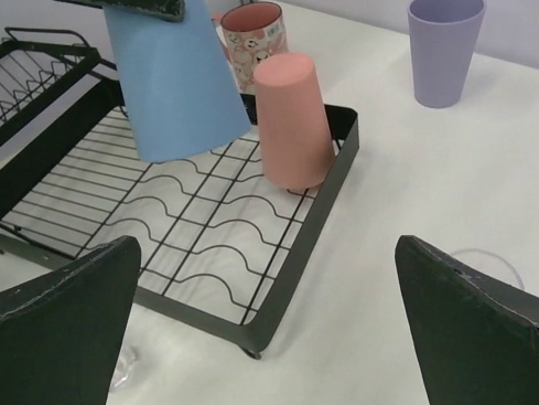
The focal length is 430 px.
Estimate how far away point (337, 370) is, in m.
0.37
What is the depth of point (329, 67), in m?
0.69
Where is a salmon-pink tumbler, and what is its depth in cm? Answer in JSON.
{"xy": [293, 126], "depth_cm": 43.1}
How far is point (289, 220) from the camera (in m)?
0.46
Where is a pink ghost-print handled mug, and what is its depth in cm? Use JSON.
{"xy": [247, 19], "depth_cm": 63.2}
